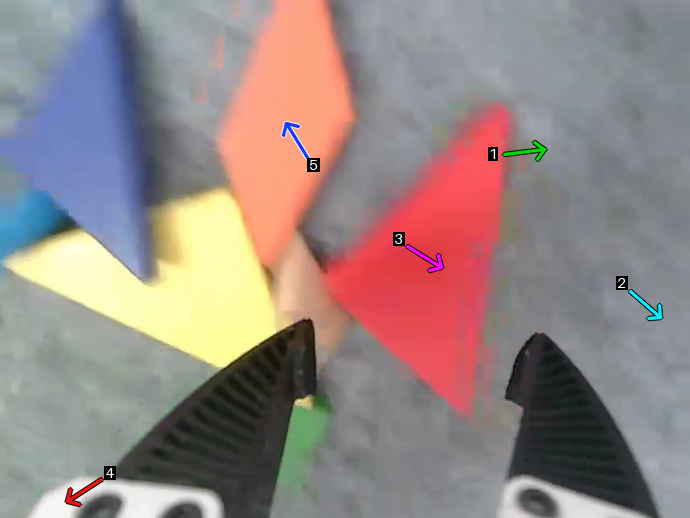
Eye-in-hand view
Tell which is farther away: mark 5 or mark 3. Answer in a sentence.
Comparing how far mark 5 and mark 3 are from the camera, the farther is mark 3.
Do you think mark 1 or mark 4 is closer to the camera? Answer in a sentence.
Of mark 1 and mark 4, the shallower in depth is mark 4.
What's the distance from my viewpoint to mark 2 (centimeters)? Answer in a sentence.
From the viewpoint of this photo, mark 2 is 16.1 cm away.
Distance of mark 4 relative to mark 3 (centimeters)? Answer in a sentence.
The segment joining mark 3 and mark 4 has a length of 11.1 cm.
